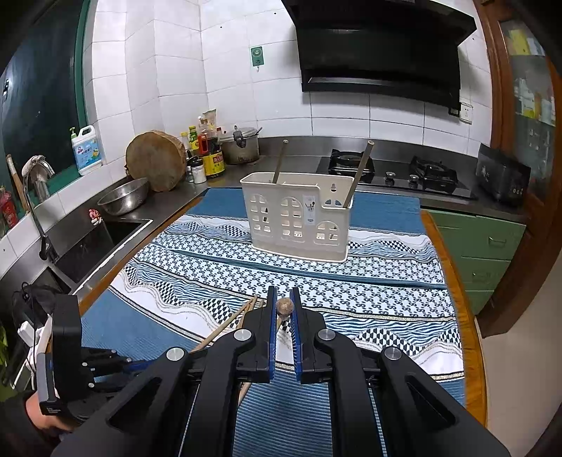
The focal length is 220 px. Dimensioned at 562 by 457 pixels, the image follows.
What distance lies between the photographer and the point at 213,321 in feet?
0.999

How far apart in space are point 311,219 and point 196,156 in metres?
0.802

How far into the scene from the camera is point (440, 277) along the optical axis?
0.978 feet

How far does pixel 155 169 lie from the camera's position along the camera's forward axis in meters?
0.861

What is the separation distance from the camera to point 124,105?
2.578 ft

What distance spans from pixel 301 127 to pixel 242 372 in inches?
50.09

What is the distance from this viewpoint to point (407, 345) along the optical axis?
0.753 ft

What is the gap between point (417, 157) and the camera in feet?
2.950

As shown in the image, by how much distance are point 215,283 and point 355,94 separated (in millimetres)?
1155

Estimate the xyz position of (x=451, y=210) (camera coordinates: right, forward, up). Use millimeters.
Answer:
(670, 642, 113)

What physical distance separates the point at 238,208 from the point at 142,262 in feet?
1.016

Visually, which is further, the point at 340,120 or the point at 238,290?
the point at 340,120

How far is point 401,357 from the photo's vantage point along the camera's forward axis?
0.062m

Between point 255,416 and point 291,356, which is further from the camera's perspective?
point 291,356

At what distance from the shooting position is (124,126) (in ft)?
2.762

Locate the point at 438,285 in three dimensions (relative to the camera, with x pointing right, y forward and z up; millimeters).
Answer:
(268, 289, -78)

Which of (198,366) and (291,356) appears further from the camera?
(291,356)

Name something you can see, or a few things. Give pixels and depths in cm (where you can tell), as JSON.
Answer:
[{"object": "sink", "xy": [102, 243], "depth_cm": 69.3}, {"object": "cream plastic holder", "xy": [299, 218], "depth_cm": 36.2}, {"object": "bowl", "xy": [123, 200], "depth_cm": 72.3}, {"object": "pot", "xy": [242, 144], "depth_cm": 100.5}, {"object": "hob", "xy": [393, 172]}, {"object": "round wooden block", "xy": [156, 160], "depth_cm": 83.0}]
